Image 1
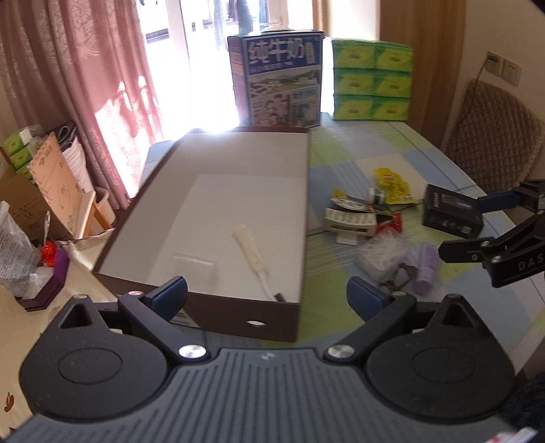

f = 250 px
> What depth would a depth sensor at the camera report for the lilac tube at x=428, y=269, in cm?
32.1 centimeters
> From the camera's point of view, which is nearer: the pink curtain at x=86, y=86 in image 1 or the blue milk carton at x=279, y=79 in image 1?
The blue milk carton
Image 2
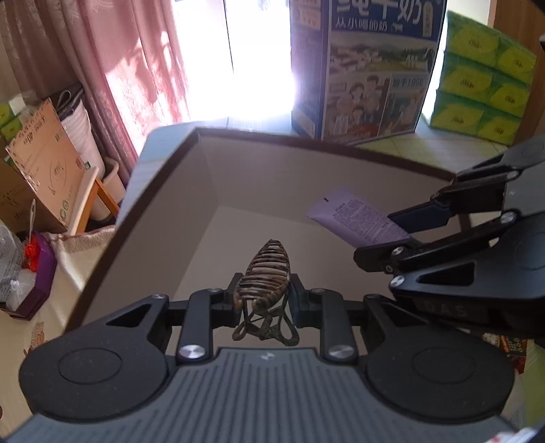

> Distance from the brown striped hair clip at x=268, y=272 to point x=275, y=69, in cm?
145.1 centimeters
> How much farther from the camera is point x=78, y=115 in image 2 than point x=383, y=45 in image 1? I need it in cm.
31.6 centimeters
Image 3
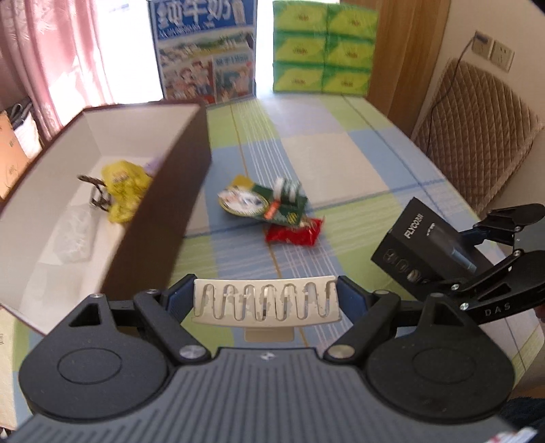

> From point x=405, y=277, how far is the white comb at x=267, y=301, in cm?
15.1 centimeters
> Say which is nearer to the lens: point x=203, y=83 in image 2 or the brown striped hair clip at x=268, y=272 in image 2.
The brown striped hair clip at x=268, y=272 in image 2
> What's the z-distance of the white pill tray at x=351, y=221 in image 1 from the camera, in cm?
38.9 centimeters
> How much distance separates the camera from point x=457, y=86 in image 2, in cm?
33.5 centimeters
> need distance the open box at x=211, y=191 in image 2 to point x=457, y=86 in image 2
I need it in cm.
48.5 centimeters
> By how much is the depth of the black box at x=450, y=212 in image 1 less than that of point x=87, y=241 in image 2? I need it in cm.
25.2 centimeters
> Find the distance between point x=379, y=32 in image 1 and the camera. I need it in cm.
60.1 centimeters
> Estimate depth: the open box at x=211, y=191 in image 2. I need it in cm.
28.3 centimeters
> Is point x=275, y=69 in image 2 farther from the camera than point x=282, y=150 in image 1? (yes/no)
Yes
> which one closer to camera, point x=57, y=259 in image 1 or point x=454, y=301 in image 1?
Point x=454, y=301 in image 1
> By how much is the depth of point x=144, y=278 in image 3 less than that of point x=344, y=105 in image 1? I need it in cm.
46.9 centimeters
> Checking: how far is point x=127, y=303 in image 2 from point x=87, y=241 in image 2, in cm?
63.8 centimeters
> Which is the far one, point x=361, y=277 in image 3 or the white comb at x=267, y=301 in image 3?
Point x=361, y=277 in image 3
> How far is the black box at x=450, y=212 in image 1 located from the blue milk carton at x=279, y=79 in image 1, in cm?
47.3 centimeters
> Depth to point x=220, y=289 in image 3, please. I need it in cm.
13.5 centimeters
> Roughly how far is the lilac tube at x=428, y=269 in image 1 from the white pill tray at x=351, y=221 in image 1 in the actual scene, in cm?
14.6 centimeters
